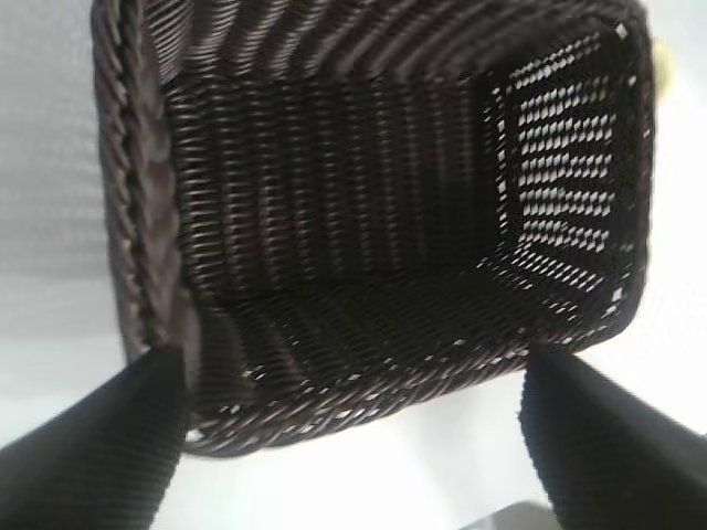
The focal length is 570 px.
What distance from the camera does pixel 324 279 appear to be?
0.332 meters

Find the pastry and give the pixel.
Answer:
(665,69)
